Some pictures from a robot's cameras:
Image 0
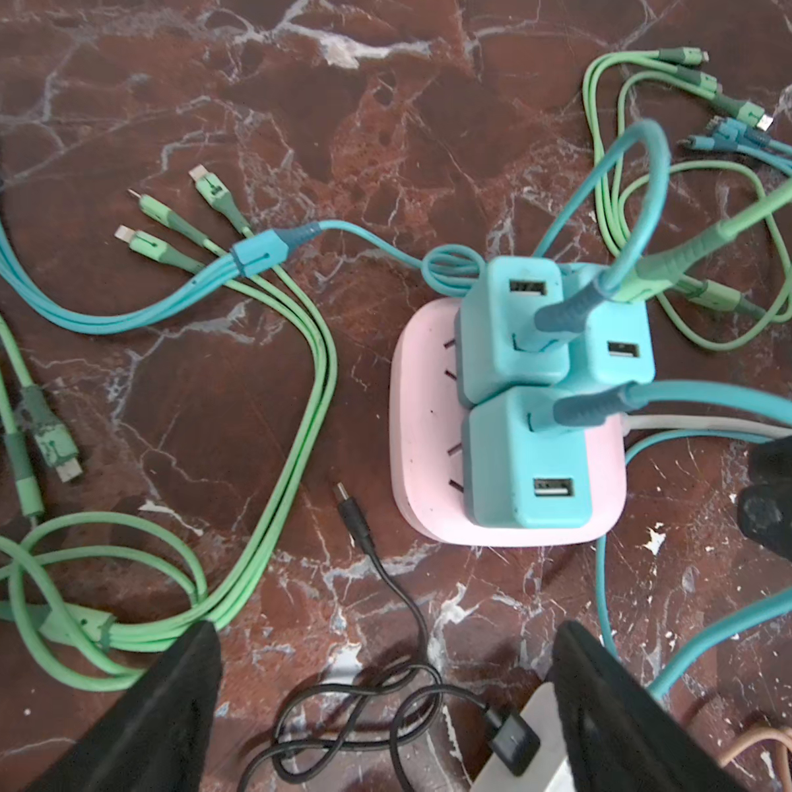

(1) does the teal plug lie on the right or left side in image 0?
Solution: right
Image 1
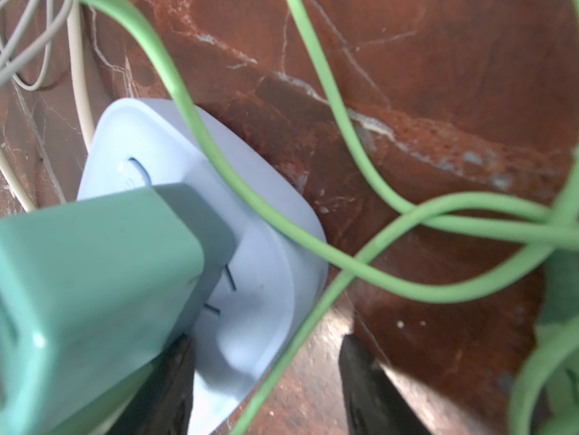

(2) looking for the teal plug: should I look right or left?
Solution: left
